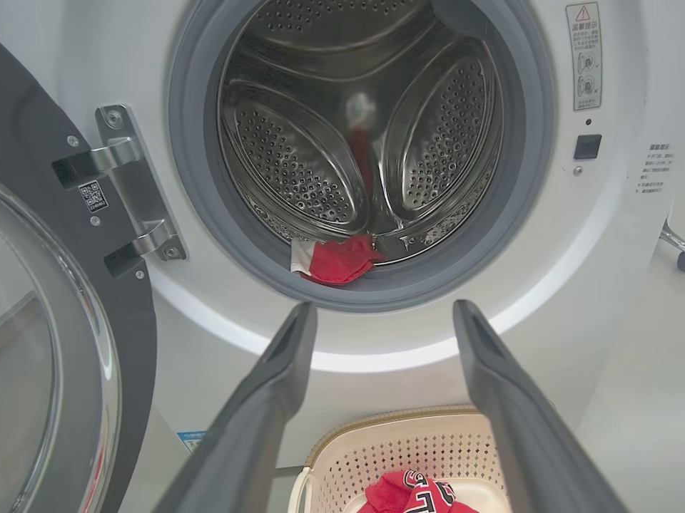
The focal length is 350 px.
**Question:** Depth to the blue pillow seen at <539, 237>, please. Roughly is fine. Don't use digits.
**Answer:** not in frame

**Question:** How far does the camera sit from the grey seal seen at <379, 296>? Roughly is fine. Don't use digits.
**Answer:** thirty-nine centimetres

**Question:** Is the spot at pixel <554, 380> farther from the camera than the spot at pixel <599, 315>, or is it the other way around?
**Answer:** the spot at pixel <554, 380>

